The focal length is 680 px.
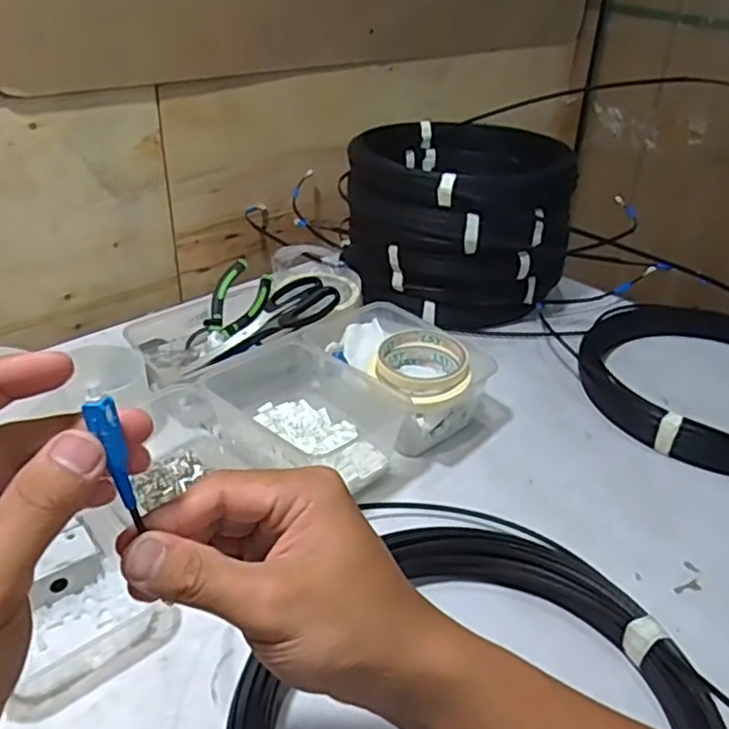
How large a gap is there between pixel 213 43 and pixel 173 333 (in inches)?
15.91

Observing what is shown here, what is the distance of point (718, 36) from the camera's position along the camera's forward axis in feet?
3.956

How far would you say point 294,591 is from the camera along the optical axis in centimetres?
25.5

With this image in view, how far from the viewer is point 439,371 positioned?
674mm

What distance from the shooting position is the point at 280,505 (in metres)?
0.280

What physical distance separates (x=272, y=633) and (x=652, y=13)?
141.9 cm

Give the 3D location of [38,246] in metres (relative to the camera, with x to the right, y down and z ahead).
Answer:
(-0.408, -0.147, 0.849)

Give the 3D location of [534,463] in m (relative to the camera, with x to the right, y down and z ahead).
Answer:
(0.158, 0.092, 0.632)

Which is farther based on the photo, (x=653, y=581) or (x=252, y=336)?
(x=252, y=336)

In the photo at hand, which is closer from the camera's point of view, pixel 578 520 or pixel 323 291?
pixel 578 520

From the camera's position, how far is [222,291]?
2.378 ft

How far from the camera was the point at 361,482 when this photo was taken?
58.6cm

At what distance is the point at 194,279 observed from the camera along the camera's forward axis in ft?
3.369

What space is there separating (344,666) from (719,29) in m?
1.334

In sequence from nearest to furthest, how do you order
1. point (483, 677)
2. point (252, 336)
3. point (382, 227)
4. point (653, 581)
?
point (483, 677), point (653, 581), point (252, 336), point (382, 227)

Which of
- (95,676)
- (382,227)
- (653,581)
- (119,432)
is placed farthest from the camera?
(382,227)

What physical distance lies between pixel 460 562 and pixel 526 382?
0.284 metres

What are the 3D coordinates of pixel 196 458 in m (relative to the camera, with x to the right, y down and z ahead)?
(-0.152, 0.085, 0.614)

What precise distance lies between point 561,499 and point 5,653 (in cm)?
48.5

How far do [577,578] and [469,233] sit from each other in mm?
395

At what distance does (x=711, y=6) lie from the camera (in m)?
1.194

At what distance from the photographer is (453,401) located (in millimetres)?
627

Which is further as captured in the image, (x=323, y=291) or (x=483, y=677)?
(x=323, y=291)
